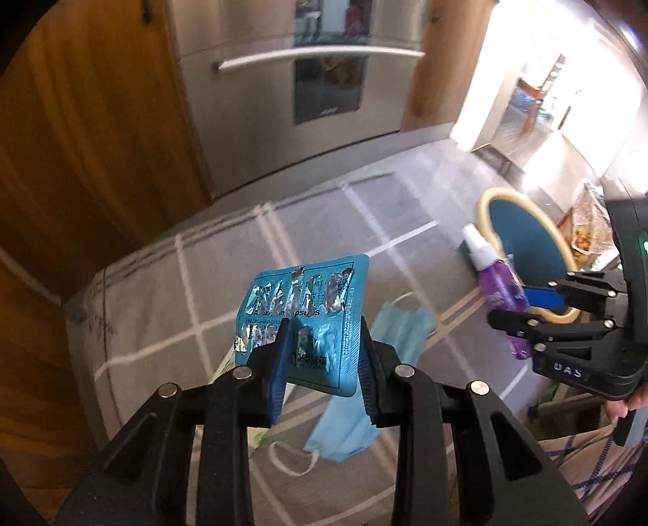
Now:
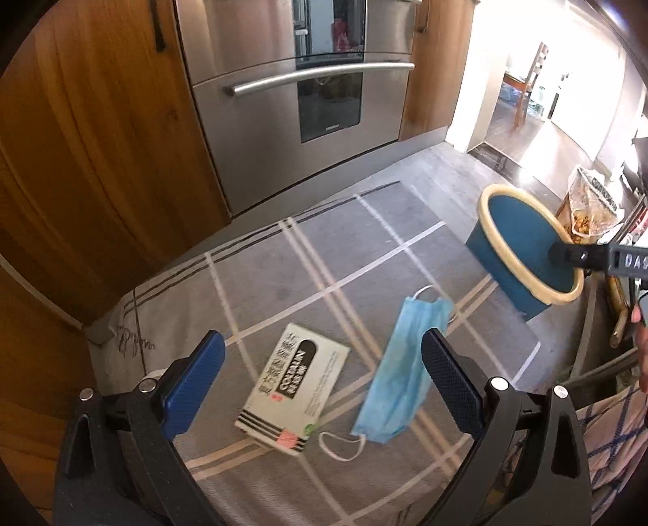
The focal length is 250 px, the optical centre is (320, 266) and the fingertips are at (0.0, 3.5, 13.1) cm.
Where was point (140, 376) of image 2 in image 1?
[101, 362]
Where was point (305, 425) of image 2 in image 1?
[256, 433]
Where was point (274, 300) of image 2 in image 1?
[239, 291]
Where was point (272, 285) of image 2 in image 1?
[239, 275]
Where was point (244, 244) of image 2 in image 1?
[216, 229]
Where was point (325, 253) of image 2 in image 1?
[300, 245]
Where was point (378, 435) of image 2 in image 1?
[333, 452]
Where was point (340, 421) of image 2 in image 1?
[294, 433]
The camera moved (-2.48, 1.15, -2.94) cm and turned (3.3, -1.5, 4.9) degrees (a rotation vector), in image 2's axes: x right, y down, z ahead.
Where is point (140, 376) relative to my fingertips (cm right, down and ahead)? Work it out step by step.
In image 1: (101, 362)
Lens distortion: too large to triangulate
Depth by eye ≈ 22.6 cm
Right of the camera ≈ -22.3 cm
Down from the camera ≈ 13.7 cm
Offset = (right, down, depth) - fingertips = (-22.3, 13.7, 22.6) - (0.0, 3.5, 13.1) = (-22.3, 10.2, 9.5) cm
Would closing now pinch that exact spot? no
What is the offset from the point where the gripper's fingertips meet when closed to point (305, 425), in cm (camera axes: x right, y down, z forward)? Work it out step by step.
In image 1: (256, 433)
Lens distortion: too large to triangulate
Depth by eye ≈ 20.2 cm
Right of the camera ≈ -1.5 cm
Down from the camera ≈ 15.2 cm
Offset = (right, down, depth) - fingertips = (-1.5, 15.2, 20.2) - (0.0, 3.5, 13.1) = (-1.5, 11.7, 7.1) cm
Would closing now pinch that exact spot? no
